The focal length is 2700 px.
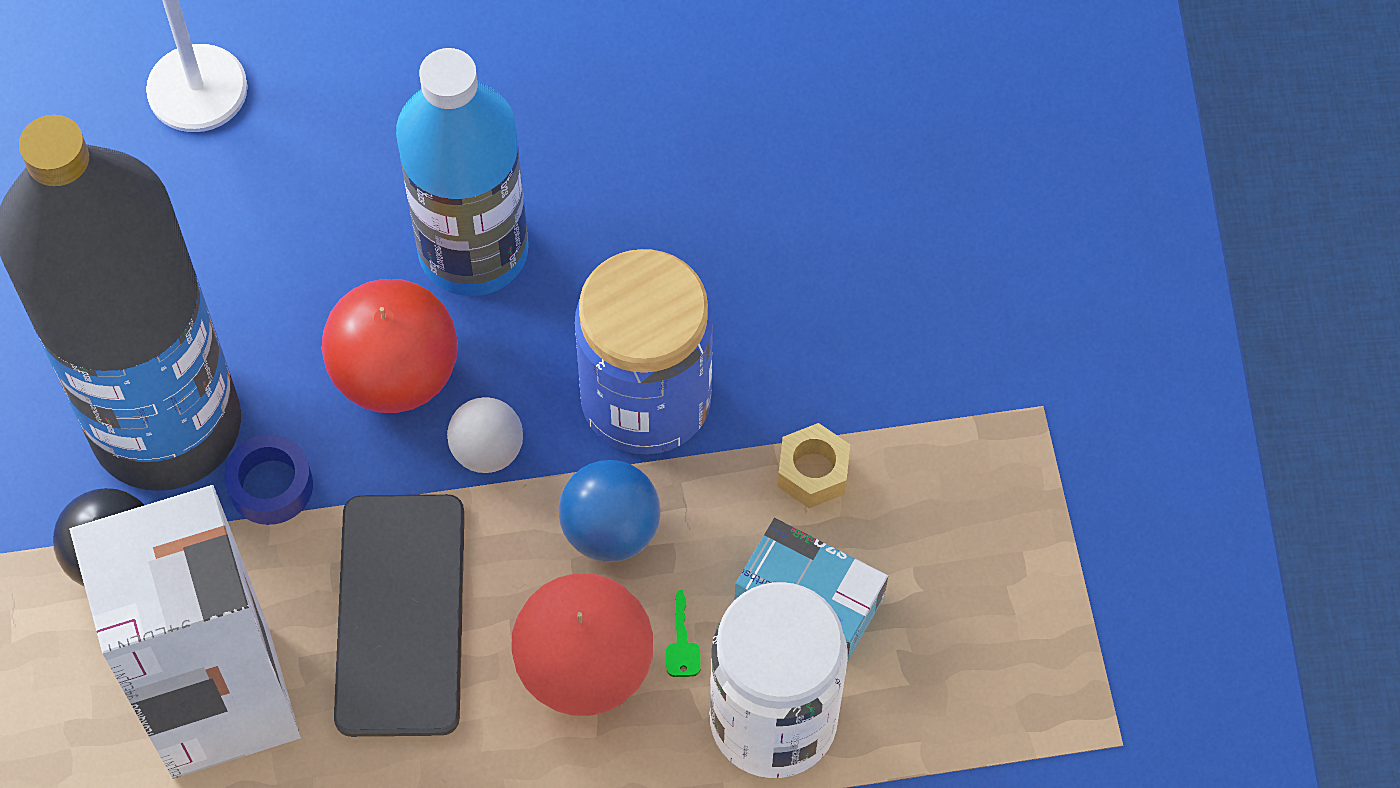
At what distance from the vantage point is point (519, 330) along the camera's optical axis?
1583 mm

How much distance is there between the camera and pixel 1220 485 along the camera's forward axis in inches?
60.72

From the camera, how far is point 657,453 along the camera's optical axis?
5.082 feet

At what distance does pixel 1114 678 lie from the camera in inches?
58.73

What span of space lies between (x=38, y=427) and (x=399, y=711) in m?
0.278

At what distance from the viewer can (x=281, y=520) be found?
1525 millimetres

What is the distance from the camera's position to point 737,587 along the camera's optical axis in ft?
4.865

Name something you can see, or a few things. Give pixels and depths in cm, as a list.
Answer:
- box (818,573): 148.1 cm
- phone (400,616): 149.5 cm

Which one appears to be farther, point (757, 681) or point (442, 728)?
point (442, 728)

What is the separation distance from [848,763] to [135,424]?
0.427m

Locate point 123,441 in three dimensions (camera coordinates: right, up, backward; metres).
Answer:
(-0.315, -0.026, -1.478)

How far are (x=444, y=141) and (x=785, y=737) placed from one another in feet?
1.206

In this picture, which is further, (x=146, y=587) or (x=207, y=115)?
(x=207, y=115)

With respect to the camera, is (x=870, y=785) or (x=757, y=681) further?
(x=870, y=785)

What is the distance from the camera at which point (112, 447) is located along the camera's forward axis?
1490 mm

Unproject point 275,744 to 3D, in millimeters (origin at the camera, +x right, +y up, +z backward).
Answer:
(-231, -190, -1467)

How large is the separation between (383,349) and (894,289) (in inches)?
12.13

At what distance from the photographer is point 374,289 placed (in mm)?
1519
